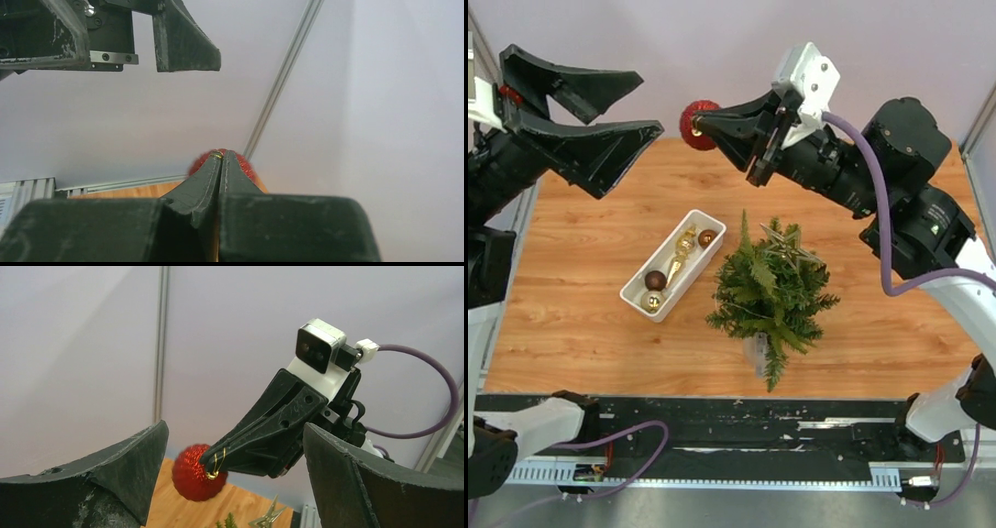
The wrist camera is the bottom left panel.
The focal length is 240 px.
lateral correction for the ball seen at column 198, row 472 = left by 3.1 centimeters
